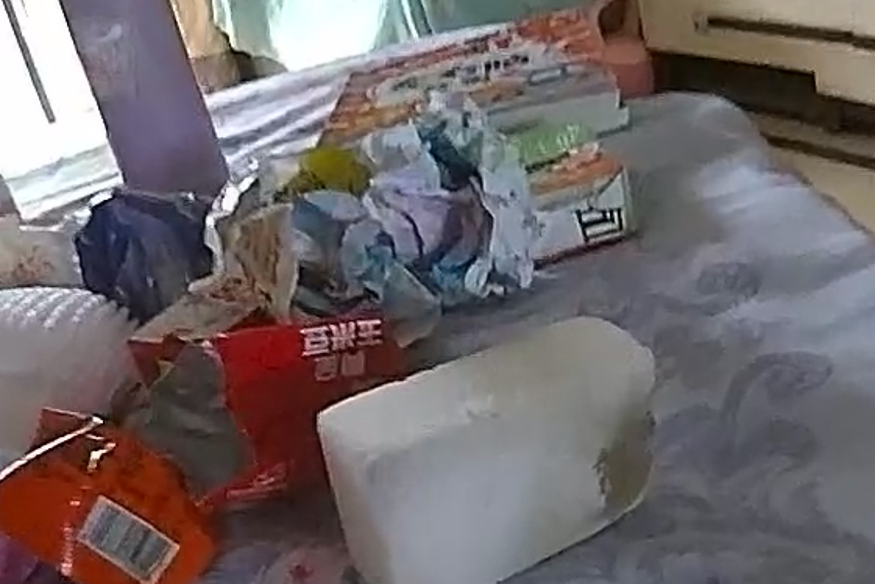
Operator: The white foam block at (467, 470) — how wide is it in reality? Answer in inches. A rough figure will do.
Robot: Around 2 inches across.
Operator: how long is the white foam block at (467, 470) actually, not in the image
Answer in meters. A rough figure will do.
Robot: Roughly 0.07 meters at its longest.
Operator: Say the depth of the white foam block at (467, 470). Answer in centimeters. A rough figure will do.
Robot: Estimated at 21 centimeters.
